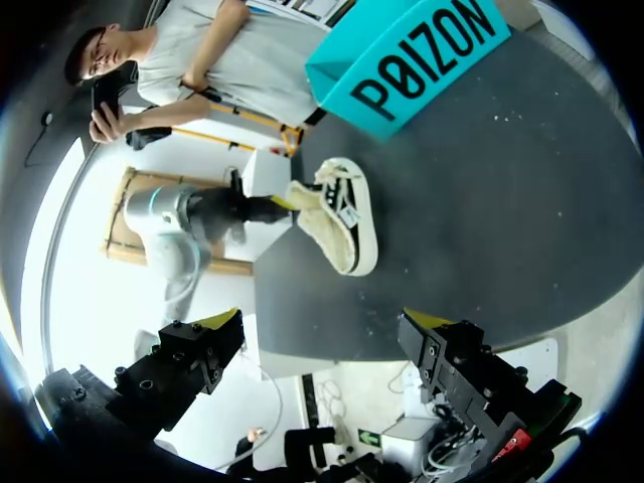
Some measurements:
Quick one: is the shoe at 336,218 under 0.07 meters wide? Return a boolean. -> false
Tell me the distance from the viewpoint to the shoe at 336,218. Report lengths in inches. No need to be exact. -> 14 inches
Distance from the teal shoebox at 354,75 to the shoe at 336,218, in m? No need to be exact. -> 0.23 meters
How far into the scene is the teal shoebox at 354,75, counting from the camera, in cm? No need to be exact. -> 25 centimeters
